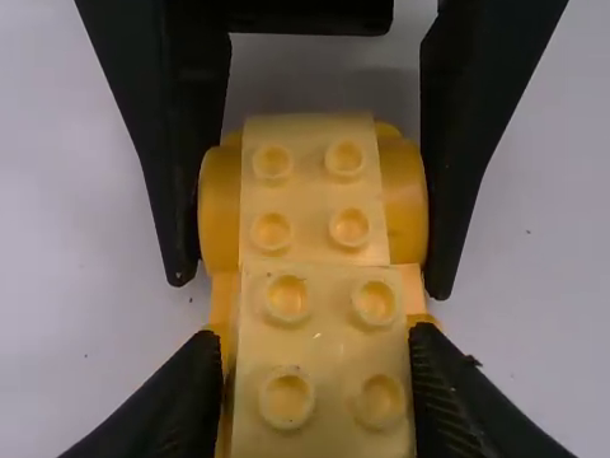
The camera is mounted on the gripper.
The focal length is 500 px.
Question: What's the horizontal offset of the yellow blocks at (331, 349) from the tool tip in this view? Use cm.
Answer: right 0.3

